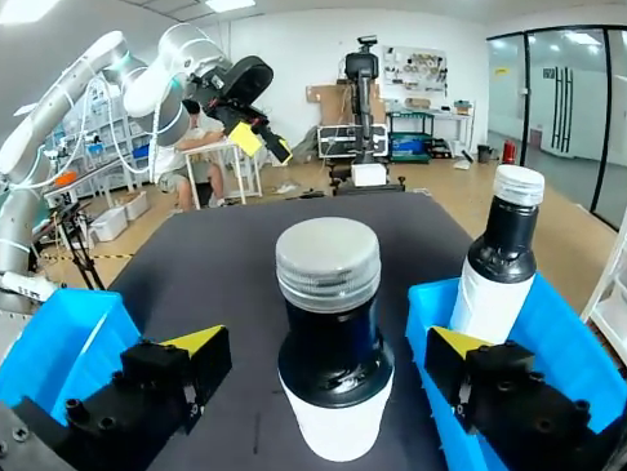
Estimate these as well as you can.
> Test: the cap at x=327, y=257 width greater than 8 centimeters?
no
